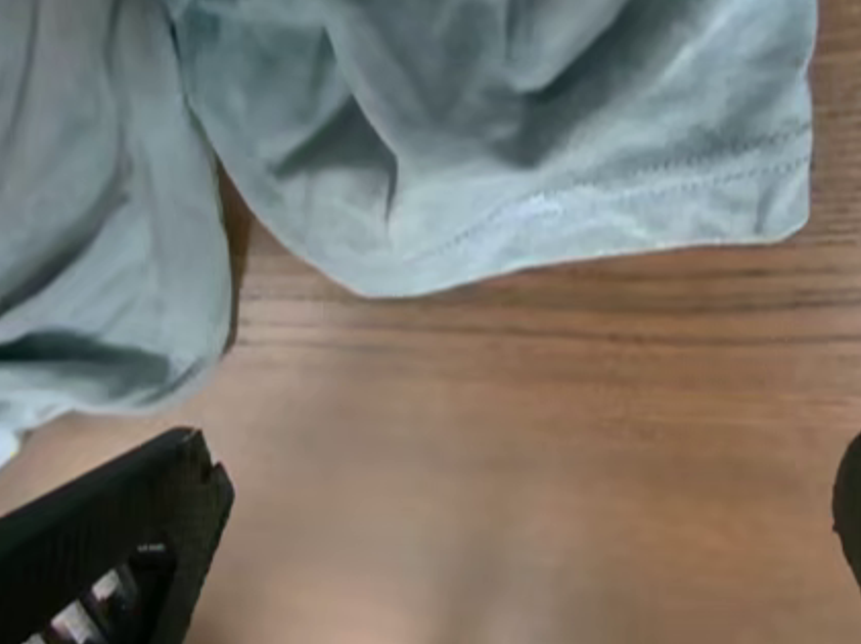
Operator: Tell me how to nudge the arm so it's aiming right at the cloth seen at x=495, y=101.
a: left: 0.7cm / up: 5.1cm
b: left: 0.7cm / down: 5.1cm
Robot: a
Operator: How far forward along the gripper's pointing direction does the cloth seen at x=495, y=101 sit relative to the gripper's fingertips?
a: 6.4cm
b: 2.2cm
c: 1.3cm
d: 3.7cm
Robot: a
